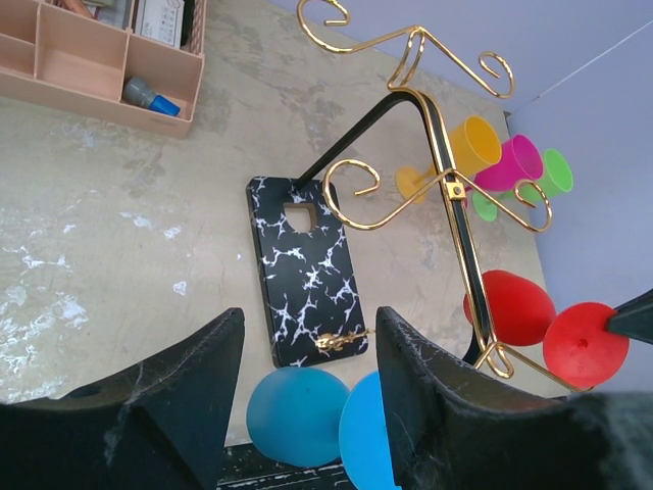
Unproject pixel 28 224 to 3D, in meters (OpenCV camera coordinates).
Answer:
(-0.318, -0.026, 0.410)

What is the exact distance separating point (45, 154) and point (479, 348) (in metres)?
0.489

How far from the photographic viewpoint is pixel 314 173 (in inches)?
21.29

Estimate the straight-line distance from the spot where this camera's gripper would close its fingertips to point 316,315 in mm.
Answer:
389

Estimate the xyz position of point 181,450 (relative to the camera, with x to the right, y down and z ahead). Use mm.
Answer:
(-32, 43, 83)

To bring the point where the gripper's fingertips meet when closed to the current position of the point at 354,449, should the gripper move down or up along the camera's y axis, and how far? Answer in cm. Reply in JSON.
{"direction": "down", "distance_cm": 8.9}

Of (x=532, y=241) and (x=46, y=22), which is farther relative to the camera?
(x=532, y=241)

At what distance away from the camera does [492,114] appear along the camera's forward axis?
982mm

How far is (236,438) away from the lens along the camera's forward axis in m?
0.453

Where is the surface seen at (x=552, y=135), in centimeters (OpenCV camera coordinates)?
(53.4, -27.4, 94.9)

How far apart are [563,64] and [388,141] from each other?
50.2cm

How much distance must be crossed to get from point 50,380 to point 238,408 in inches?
7.60

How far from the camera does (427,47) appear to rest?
2.697 ft

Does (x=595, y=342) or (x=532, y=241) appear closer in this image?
(x=595, y=342)

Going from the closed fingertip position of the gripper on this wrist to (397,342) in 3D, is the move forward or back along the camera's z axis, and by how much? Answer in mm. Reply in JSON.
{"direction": "back", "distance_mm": 40}

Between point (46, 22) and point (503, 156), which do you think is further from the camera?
point (503, 156)

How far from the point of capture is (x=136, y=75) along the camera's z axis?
0.486m

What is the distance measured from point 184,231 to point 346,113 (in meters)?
0.371

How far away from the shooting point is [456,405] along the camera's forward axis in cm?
6.1

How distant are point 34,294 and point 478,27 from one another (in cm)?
86.2

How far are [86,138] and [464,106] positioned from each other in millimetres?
782

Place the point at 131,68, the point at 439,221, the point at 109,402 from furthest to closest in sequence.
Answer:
the point at 439,221, the point at 131,68, the point at 109,402

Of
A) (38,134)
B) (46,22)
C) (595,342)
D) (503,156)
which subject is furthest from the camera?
(503,156)

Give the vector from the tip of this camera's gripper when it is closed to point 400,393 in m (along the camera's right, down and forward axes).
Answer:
(0.026, 0.013, -0.046)

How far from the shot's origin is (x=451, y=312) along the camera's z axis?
2.272 feet

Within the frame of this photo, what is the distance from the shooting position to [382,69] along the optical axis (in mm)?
801

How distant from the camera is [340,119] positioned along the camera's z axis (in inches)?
27.36
